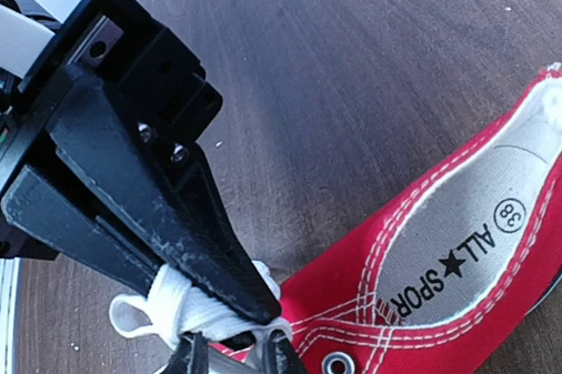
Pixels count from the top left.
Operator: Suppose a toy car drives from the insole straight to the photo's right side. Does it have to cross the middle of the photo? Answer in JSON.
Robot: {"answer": "no"}
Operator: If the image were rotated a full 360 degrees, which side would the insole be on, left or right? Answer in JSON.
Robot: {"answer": "right"}
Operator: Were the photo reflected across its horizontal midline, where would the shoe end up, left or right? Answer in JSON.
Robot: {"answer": "right"}
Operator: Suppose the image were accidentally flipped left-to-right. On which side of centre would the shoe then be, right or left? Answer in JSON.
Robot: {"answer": "left"}
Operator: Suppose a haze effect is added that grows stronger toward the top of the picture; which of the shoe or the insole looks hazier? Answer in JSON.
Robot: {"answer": "the insole"}
